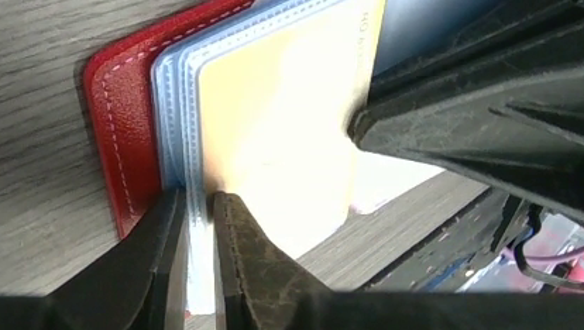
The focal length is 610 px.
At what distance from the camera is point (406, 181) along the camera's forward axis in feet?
0.72

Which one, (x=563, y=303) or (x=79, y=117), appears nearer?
(x=563, y=303)

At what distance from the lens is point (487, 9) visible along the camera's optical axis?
178mm

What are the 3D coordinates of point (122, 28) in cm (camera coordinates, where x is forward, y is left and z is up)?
(11.2, 3.3, 2.6)

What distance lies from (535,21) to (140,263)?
121 millimetres

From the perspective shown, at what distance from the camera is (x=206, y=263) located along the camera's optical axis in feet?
0.55

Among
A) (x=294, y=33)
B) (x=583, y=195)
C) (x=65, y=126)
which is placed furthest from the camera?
(x=583, y=195)

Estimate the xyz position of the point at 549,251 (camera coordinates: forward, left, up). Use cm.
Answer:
(53.8, -20.8, -7.0)

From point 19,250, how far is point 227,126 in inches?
2.09

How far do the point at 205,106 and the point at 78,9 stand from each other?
0.120 feet

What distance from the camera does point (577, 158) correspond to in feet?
0.62

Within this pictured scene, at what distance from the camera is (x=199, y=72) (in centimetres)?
12.3

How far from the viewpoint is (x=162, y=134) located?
0.425ft

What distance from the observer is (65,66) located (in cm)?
10.7

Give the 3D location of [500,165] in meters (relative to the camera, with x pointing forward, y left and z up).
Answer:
(0.185, -0.059, 0.000)

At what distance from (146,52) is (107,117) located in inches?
0.60

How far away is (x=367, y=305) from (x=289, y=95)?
11.6 cm

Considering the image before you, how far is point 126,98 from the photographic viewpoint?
120mm

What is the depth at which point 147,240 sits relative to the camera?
10.4 centimetres

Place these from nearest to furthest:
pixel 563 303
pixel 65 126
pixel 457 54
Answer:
pixel 563 303, pixel 65 126, pixel 457 54

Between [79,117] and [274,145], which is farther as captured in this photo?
[274,145]

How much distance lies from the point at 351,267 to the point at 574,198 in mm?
124

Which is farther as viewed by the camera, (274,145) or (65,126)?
(274,145)
